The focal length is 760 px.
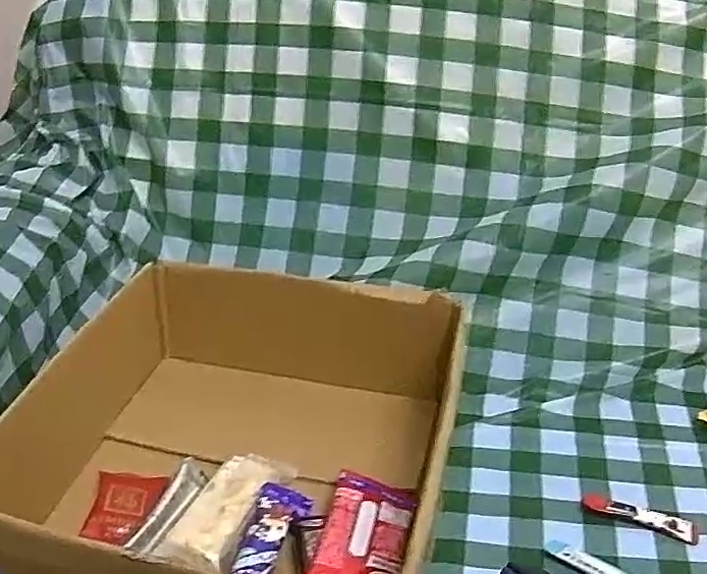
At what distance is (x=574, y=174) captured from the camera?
772 mm

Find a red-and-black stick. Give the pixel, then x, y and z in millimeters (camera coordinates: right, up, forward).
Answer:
(641,517), at (234, -175, 559)

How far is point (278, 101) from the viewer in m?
0.83

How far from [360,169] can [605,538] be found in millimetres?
466

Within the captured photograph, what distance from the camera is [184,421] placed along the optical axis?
0.62 metres

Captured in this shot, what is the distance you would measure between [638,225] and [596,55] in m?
0.19

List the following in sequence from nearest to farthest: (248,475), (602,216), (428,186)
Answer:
(248,475) < (602,216) < (428,186)

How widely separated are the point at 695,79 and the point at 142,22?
24.60 inches

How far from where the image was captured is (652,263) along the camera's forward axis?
0.76m

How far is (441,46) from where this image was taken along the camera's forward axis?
2.625 ft

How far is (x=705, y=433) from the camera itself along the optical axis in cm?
66.1

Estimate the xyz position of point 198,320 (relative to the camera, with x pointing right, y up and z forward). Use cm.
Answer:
(-14.0, -2.9, 68.2)

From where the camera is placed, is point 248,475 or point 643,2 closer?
point 248,475

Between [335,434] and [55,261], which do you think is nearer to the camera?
[335,434]

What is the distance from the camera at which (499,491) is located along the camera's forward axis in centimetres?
59.9

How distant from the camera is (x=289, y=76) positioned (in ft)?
2.70

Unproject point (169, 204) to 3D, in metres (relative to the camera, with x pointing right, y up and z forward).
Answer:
(-0.207, 0.097, 0.852)

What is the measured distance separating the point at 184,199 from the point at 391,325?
1.095 feet
